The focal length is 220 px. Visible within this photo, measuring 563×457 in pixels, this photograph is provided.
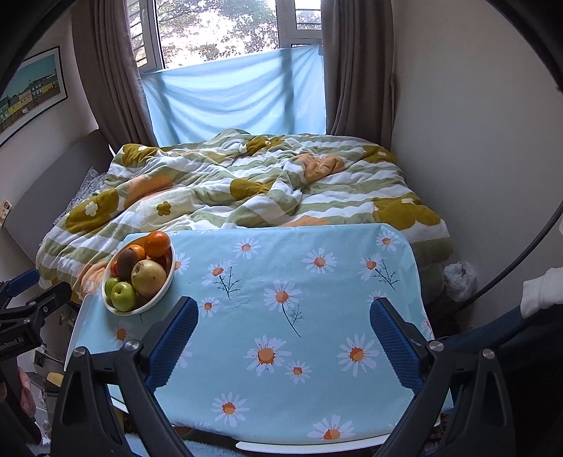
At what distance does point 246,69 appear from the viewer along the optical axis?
110.9 centimetres

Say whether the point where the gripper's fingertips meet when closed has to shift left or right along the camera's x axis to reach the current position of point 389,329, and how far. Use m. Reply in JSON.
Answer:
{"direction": "right", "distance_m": 0.051}

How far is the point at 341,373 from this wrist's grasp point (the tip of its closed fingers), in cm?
22.1

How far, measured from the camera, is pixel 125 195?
2.661ft

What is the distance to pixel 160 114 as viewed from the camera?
1.27 metres

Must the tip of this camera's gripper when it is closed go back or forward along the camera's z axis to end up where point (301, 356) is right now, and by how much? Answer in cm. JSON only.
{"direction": "forward", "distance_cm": 15.6}

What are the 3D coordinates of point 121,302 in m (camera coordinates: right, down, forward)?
(-0.283, 0.110, 0.292)

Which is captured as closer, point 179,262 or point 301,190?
point 179,262

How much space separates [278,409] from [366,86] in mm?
1555

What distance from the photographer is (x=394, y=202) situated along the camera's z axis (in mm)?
651

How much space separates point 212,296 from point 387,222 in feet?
1.74

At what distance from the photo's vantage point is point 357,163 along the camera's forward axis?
95.9 cm

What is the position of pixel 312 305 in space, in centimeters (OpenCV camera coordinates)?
(5.0, 10.6, 34.2)

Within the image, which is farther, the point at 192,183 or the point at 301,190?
the point at 192,183

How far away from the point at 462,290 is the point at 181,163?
133.1 centimetres

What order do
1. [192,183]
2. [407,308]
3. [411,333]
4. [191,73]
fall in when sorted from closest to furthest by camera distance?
1. [411,333]
2. [407,308]
3. [192,183]
4. [191,73]

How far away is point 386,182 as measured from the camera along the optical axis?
0.81 meters

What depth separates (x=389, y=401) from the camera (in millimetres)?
218

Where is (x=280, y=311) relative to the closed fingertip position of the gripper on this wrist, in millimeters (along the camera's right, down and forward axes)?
(-4, 79, 209)

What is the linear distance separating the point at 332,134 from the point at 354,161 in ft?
1.69

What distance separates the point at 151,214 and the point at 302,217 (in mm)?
617

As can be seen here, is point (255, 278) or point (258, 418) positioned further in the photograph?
point (255, 278)

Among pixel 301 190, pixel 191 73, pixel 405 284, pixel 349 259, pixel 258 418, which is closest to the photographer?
pixel 258 418

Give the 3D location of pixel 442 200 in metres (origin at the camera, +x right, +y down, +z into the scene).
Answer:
(0.722, -0.181, 0.770)

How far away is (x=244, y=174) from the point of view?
97.6cm

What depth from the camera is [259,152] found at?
1118 mm

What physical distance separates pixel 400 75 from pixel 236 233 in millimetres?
1282
